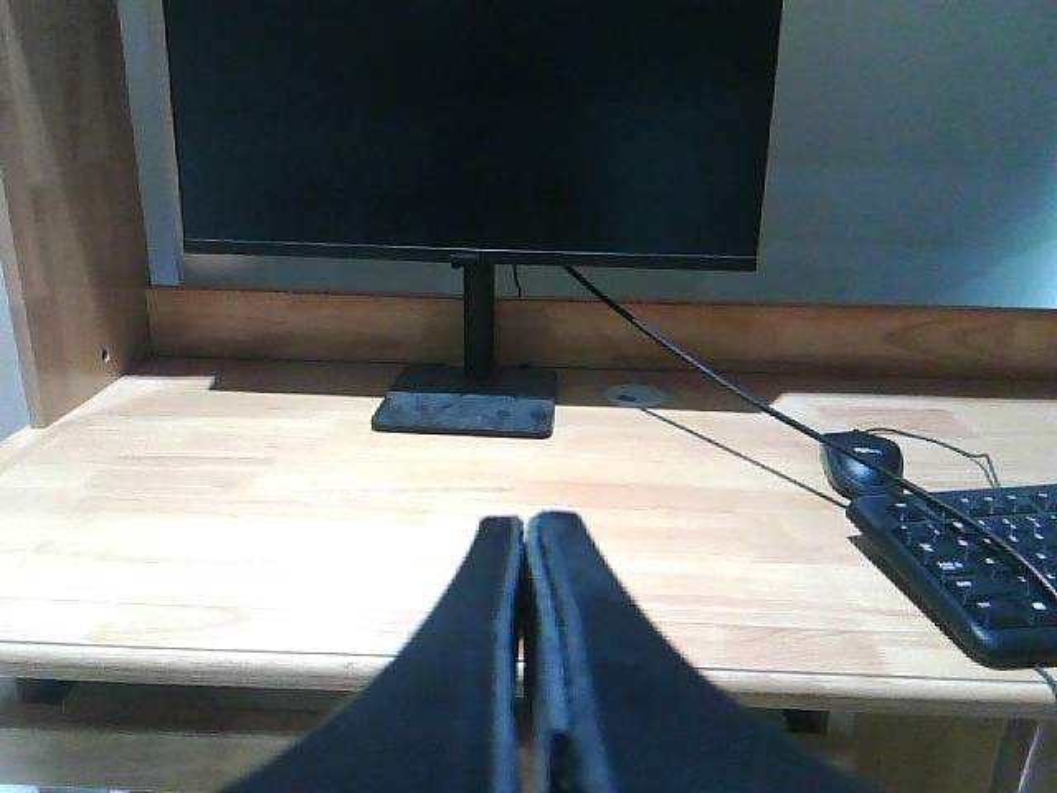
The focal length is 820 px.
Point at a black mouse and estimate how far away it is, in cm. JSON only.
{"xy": [866, 450], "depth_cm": 67.2}
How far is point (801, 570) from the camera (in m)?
0.56
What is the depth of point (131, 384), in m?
0.87
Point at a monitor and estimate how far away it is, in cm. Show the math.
Location: (469, 132)
Edges: (182, 218), (760, 218)
Apparent size = 760 − 182 = 578 px
Physical size ≈ 53.2 cm
Depth = focal length × physical size ÷ apparent size = 820 × 53.2 ÷ 578 = 75.5 cm
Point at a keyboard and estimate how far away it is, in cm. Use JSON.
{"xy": [976, 570], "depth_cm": 51.7}
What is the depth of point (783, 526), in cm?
62.3
